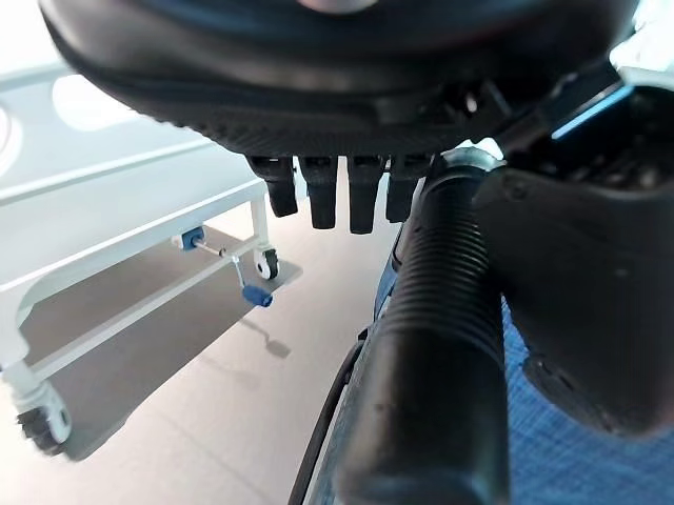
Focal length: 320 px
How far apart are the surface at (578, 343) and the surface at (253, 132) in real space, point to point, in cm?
The distance is about 8cm.

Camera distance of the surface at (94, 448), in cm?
Close to 58cm.

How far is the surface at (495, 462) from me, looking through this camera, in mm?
Maybe 50mm.

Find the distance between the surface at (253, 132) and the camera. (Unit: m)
Its depth is about 0.07m.

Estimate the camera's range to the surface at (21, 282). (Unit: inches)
Somewhere near 15in.

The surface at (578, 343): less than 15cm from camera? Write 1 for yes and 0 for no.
1

